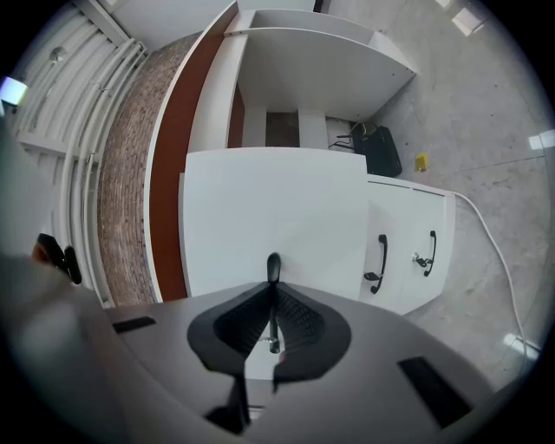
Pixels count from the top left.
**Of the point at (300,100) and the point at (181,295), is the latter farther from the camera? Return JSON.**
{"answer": false}

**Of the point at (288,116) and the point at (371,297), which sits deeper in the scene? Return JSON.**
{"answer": "point at (288,116)"}

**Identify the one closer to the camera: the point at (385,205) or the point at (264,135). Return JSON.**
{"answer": "point at (385,205)"}

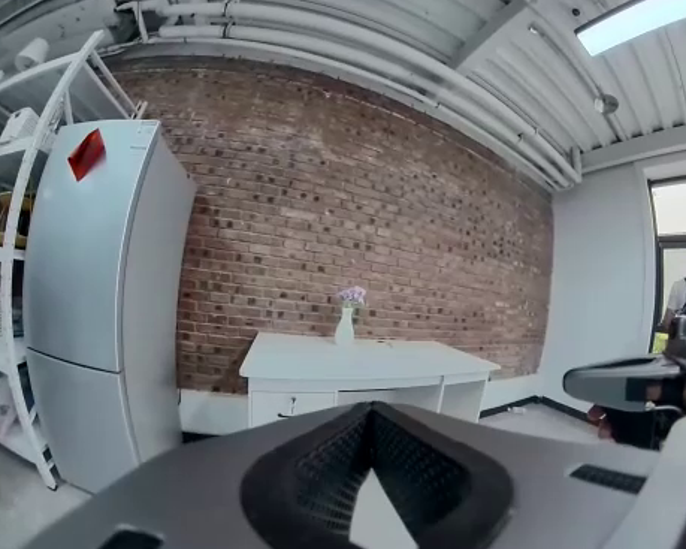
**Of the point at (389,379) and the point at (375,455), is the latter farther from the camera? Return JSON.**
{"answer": false}

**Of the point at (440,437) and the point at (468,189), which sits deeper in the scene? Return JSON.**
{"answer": "point at (468,189)"}

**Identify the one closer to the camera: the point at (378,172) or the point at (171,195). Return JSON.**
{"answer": "point at (171,195)"}

